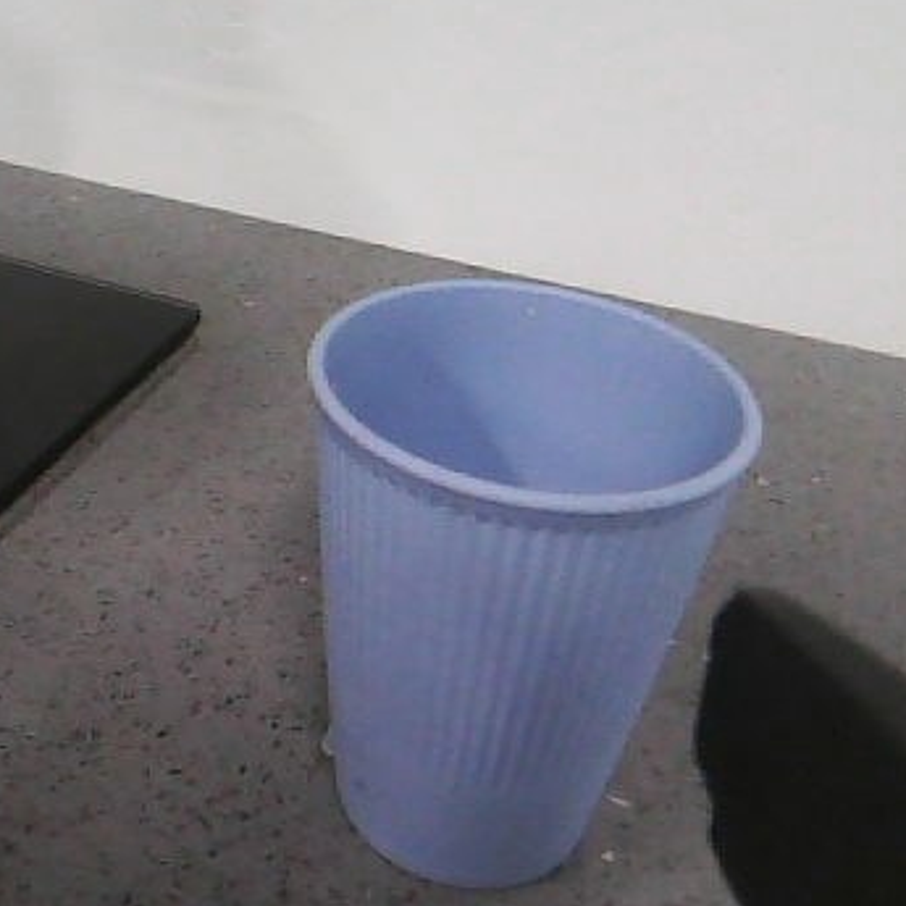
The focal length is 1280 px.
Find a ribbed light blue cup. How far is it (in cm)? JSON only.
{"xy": [537, 453], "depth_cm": 28.6}
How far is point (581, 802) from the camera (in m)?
0.26
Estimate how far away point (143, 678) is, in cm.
31.8
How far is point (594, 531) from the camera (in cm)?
20.8
